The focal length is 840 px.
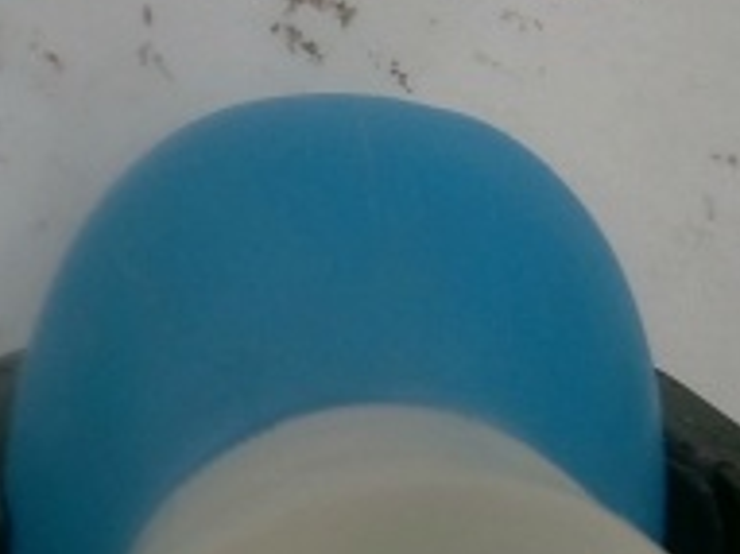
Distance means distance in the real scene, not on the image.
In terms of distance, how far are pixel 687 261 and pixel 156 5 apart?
0.154 metres

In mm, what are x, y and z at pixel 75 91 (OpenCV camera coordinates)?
(-74, -47, 207)

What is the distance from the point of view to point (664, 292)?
0.241m

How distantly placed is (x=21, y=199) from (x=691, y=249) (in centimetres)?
17.7

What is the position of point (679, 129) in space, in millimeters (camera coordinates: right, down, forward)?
(78, -37, 236)

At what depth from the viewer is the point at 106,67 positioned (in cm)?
20.8

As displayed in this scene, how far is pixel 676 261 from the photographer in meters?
0.240

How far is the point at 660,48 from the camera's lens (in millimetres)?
232

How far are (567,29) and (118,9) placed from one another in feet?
0.370

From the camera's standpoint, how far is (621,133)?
0.765ft

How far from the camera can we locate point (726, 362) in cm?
24.7

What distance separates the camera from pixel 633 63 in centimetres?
23.1

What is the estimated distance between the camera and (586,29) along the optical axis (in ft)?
0.749

